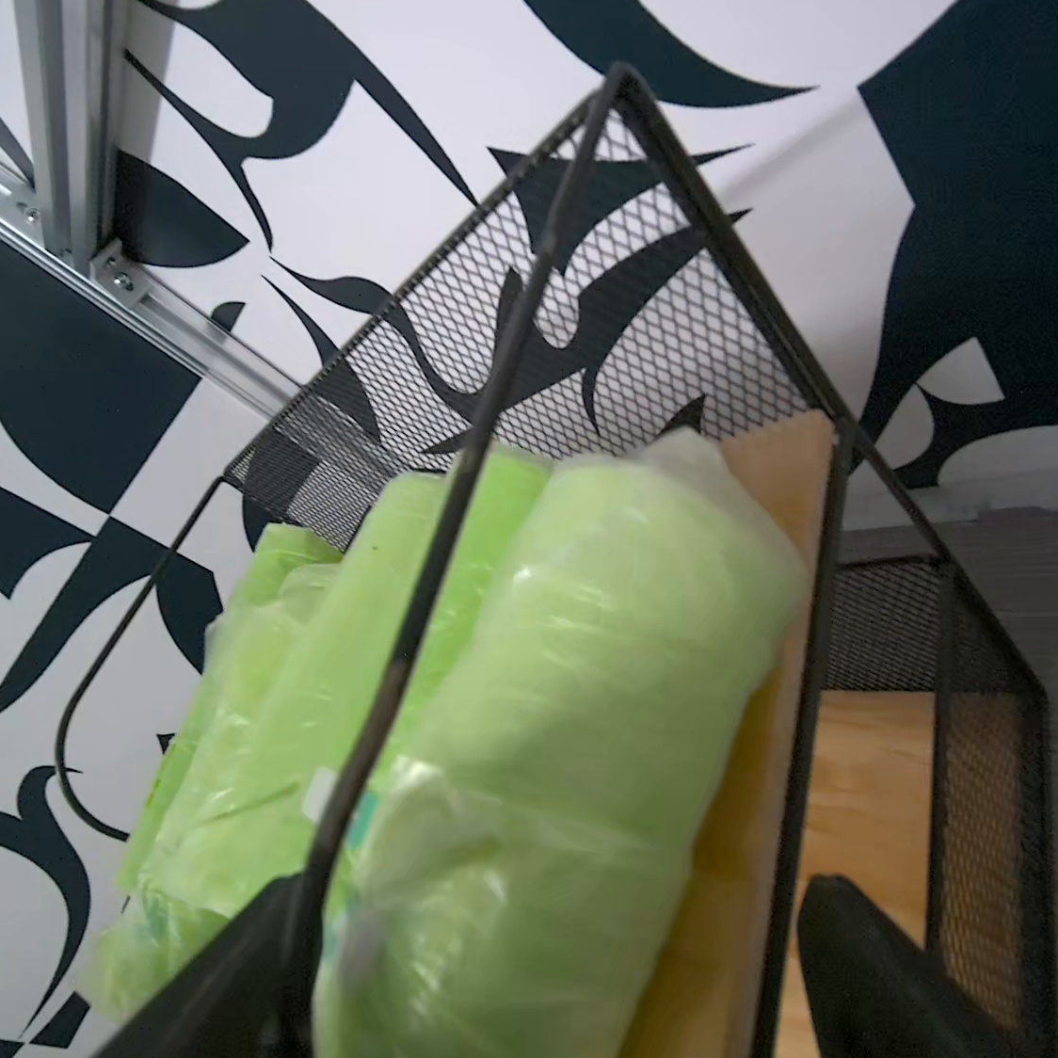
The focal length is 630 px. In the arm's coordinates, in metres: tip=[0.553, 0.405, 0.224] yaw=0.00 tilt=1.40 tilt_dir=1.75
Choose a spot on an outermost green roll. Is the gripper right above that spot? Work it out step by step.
Outermost green roll: pixel (531, 708)
Where the gripper would land: (573, 906)
Offset right in the image ~ 0.010 m (measured in the arm's xy plane; from this camera angle, the point appears left of the landing spot)
Offset up in the image ~ 0.018 m
Image right, in the arm's axes = (cos(yaw), sin(yaw)) = (cos(0.00), sin(0.00)) = (1.000, 0.000)
Image up, in the arm's axes = (-sin(yaw), cos(yaw)) = (0.000, 1.000)
Move = offset right * image right + offset up * image up = 0.010 * (1.000, 0.000) + 0.018 * (0.000, 1.000) = (0.010, 0.018) m
Target = tip + move = (0.553, 0.405) + (0.010, 0.018) = (0.563, 0.423) m
Distance to move = sqrt(0.010**2 + 0.018**2) = 0.021 m
Lined up (within 0.02 m)? 0.021 >= 0.02, so no
